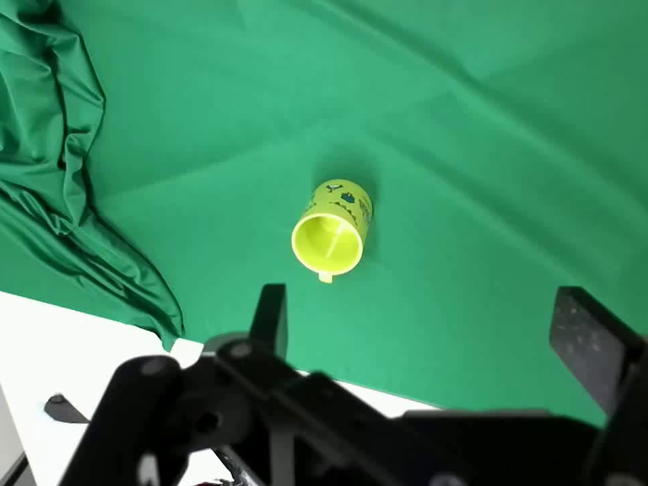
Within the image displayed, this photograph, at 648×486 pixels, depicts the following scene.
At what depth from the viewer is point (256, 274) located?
2.480 feet

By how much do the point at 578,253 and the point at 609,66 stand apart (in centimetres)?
22.7

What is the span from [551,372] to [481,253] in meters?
0.232

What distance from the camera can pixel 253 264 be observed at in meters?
0.747

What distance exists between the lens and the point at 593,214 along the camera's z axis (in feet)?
1.936

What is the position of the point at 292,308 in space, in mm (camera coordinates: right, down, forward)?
(-49, 103, 776)

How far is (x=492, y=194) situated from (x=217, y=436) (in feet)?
1.817

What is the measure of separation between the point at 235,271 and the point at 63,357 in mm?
474

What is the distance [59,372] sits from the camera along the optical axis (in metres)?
1.013

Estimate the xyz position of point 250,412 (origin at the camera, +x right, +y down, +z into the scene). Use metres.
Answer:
(-0.016, 0.037, 0.109)

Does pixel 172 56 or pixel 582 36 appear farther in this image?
pixel 172 56

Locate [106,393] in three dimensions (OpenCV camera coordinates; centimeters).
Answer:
(-4.2, 2.9, 9.7)

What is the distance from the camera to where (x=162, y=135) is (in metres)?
0.661

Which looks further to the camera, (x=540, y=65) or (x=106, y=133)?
(x=106, y=133)

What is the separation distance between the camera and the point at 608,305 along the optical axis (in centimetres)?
65.0

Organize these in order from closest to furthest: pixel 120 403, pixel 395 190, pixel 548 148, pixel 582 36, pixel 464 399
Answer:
pixel 120 403 < pixel 582 36 < pixel 548 148 < pixel 395 190 < pixel 464 399

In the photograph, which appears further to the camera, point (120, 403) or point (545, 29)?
point (545, 29)

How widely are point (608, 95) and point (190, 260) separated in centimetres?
59.4

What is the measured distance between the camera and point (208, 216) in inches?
28.26

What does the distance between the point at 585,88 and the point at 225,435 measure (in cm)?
54.6

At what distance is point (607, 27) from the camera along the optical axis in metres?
0.488

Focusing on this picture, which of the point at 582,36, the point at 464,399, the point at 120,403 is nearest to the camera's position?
the point at 120,403

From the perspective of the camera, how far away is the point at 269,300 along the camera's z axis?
14.2 centimetres
